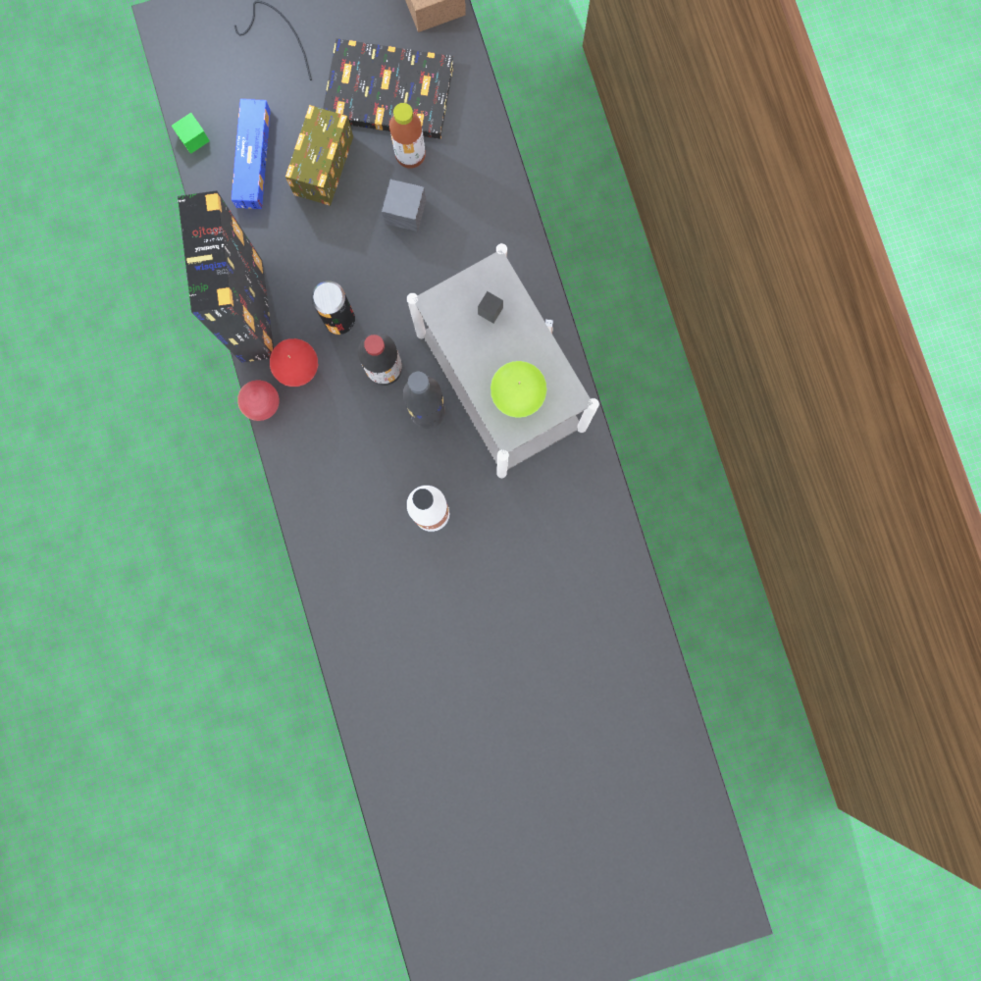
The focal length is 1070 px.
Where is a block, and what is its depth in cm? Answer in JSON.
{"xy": [190, 132], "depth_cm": 180.8}
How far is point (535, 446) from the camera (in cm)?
177.5
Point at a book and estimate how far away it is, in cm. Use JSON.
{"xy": [387, 83], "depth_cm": 183.6}
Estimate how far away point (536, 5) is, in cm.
253.8
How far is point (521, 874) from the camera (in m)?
1.709
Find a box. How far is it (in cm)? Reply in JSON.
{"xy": [320, 155], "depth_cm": 176.3}
